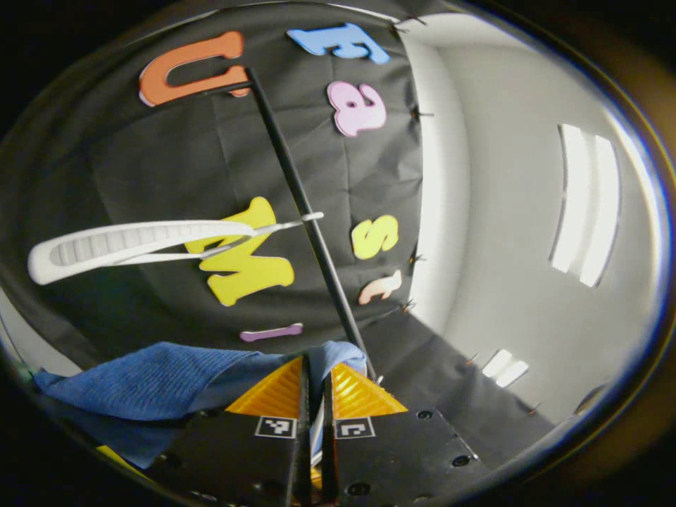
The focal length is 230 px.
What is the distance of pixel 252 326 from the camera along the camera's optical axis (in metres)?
0.750

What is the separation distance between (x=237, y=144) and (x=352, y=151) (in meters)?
0.349

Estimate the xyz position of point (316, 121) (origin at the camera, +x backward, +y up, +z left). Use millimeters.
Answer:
(-536, 426, 52)

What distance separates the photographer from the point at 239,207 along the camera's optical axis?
0.561 meters

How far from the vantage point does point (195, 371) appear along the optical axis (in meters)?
0.116

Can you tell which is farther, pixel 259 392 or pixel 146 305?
pixel 146 305

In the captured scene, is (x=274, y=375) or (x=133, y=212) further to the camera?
(x=133, y=212)

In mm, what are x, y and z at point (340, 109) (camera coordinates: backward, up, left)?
(-534, 478, -17)

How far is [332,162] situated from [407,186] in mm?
349

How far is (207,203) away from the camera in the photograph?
506 millimetres

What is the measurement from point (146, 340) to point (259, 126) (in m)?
0.854

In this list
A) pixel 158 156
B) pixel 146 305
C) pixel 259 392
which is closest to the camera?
pixel 259 392

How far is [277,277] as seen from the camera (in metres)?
0.734

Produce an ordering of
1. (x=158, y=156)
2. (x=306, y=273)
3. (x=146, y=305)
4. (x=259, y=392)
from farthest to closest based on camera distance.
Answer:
(x=306, y=273)
(x=146, y=305)
(x=158, y=156)
(x=259, y=392)

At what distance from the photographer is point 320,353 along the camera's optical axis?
131mm

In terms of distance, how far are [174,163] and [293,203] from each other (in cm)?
36.9

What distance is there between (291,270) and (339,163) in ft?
1.407

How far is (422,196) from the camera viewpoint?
0.991 meters

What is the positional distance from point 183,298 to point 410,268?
1.016 metres

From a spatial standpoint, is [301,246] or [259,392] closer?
[259,392]

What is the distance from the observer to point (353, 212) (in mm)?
774

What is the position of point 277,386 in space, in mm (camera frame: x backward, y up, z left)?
(-94, -78, 30)

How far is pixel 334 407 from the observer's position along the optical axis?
8.0 centimetres
